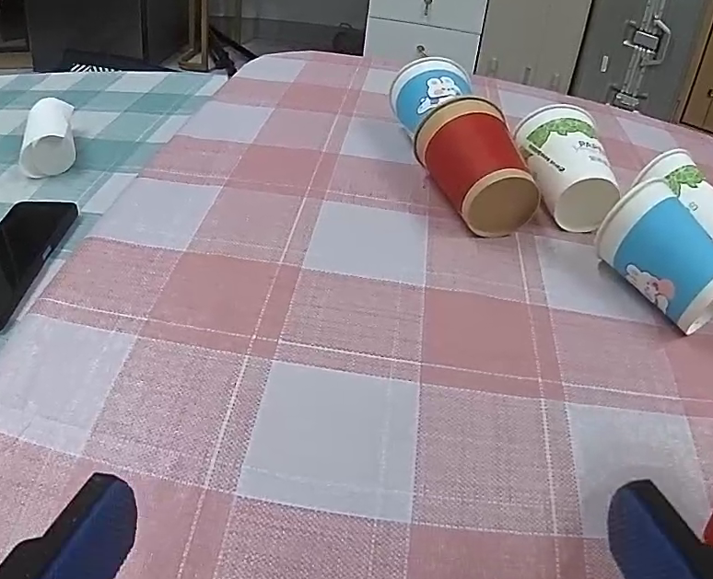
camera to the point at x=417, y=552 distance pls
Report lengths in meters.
0.210 meters.
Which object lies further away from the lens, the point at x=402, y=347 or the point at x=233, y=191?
The point at x=233, y=191.
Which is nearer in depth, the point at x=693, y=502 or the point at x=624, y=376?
The point at x=693, y=502.
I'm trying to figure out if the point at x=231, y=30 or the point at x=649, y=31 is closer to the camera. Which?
The point at x=649, y=31.
